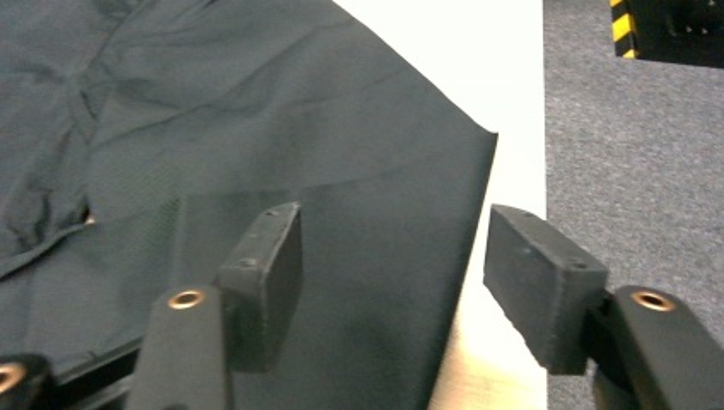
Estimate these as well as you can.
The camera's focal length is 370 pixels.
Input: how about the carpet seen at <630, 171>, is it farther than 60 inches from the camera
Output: no
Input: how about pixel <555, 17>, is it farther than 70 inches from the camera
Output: no
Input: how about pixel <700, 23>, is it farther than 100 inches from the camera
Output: no
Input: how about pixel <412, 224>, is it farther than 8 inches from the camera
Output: no
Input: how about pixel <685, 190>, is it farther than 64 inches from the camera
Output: no
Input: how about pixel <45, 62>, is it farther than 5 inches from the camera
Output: yes
